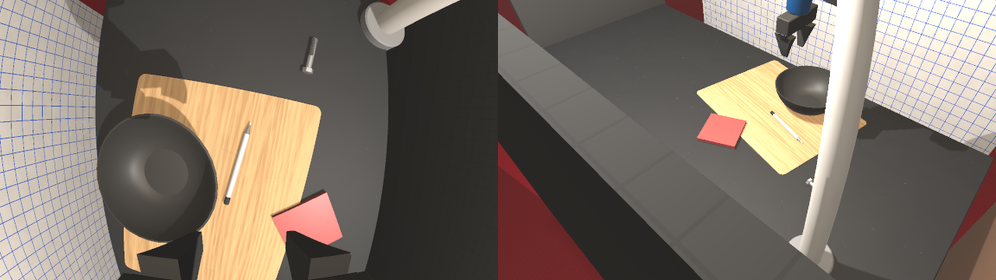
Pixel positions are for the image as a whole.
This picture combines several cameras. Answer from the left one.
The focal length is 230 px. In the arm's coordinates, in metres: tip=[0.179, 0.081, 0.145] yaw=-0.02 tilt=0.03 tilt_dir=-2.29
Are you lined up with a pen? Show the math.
Pen: at (238, 164)
Going straight down, the gripper lands at: (246, 163)
Gap right in the image ≈ -0.013 m
Gap up in the image ≈ 0.000 m
Image right, in the arm's axes = (cos(yaw), sin(yaw)) = (cos(-0.02), sin(-0.02)) = (1.000, -0.020)
Image up, in the arm's axes = (-sin(yaw), cos(yaw)) = (0.020, 1.000)
Move = gap right · image right + gap up · image up = -0.013 · (1.000, -0.020) + 0.000 · (0.020, 1.000) = (-0.013, 0.000) m
Target = tip + move = (0.179, 0.081) + (-0.013, 0.000) = (0.166, 0.081) m
Distance to move = √((-0.013)² + 0.000²) = 0.013 m
Lined up (within 0.02 m)? 0.013 < 0.02, so yes
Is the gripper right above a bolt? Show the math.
Bolt: at (310, 57)
Going straight down, the gripper lands at: (246, 163)
Gap right in the image ≈ 0.103 m
Gap up in the image ≈ 0.170 m
Image right, in the arm's axes = (cos(yaw), sin(yaw)) = (cos(-0.02), sin(-0.02)) = (1.000, -0.020)
Image up, in the arm's axes = (-sin(yaw), cos(yaw)) = (0.020, 1.000)
Move = gap right · image right + gap up · image up = 0.103 · (1.000, -0.020) + 0.170 · (0.020, 1.000) = (0.106, 0.168) m
Target = tip + move = (0.179, 0.081) + (0.106, 0.168) = (0.285, 0.249) m
Distance to move = √(0.106² + 0.168²) = 0.199 m
Lined up (within 0.02 m)? 0.199 ≥ 0.02, so no
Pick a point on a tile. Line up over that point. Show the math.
Tile: at (310, 220)
Going straight down, the gripper lands at: (246, 163)
Gap right in the image ≈ 0.110 m
Gap up in the image ≈ -0.099 m
Image right, in the arm's axes = (cos(yaw), sin(yaw)) = (cos(-0.02), sin(-0.02)) = (1.000, -0.020)
Image up, in the arm's axes = (-sin(yaw), cos(yaw)) = (0.020, 1.000)
Move = gap right · image right + gap up · image up = 0.110 · (1.000, -0.020) + (-0.099) · (0.020, 1.000) = (0.108, -0.101) m
Target = tip + move = (0.179, 0.081) + (0.108, -0.101) = (0.287, -0.020) m
Distance to move = √(0.108² + (-0.101)²) = 0.148 m
Lined up already (within 0.02 m)? 0.148 ≥ 0.02, so no
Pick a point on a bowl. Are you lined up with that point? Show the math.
Bowl: at (156, 177)
Going straight down, the gripper lands at: (246, 163)
Gap right in the image ≈ -0.152 m
Gap up in the image ≈ -0.025 m
Image right, in the arm's axes = (cos(yaw), sin(yaw)) = (cos(-0.02), sin(-0.02)) = (1.000, -0.020)
Image up, in the arm's axes = (-sin(yaw), cos(yaw)) = (0.020, 1.000)
Move = gap right · image right + gap up · image up = -0.152 · (1.000, -0.020) + (-0.025) · (0.020, 1.000) = (-0.152, -0.022) m
Target = tip + move = (0.179, 0.081) + (-0.152, -0.022) = (0.027, 0.059) m
Distance to move = √((-0.152)² + (-0.022)²) = 0.154 m
Lined up (within 0.02 m)? 0.154 ≥ 0.02, so no
